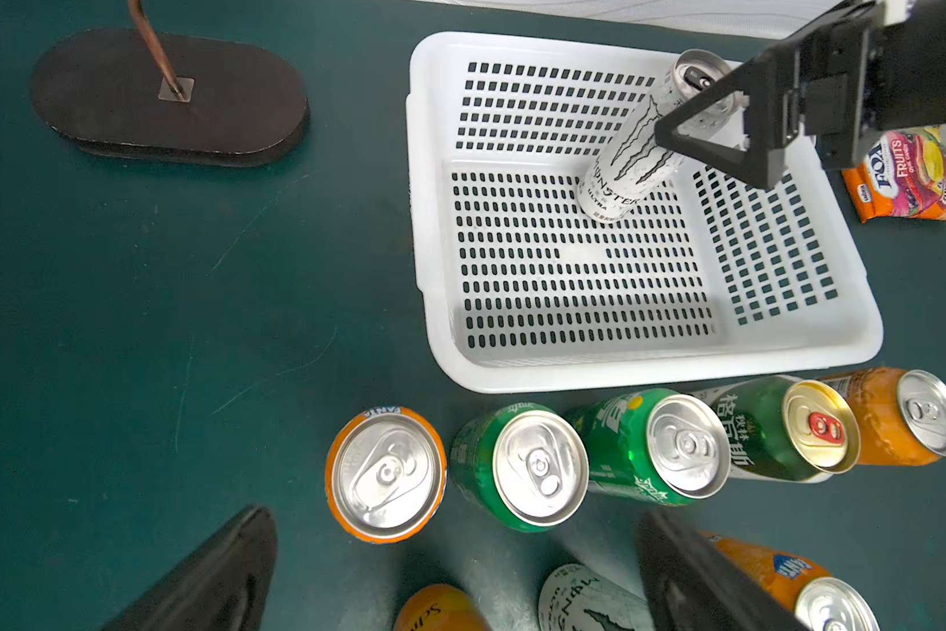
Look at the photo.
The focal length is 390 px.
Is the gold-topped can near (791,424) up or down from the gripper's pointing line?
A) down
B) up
A
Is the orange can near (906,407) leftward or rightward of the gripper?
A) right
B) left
A
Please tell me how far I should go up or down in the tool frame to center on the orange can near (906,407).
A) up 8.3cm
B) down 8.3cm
B
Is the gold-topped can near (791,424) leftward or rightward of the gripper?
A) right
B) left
A
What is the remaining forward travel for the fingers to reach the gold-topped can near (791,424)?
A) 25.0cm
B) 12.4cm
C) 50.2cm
B
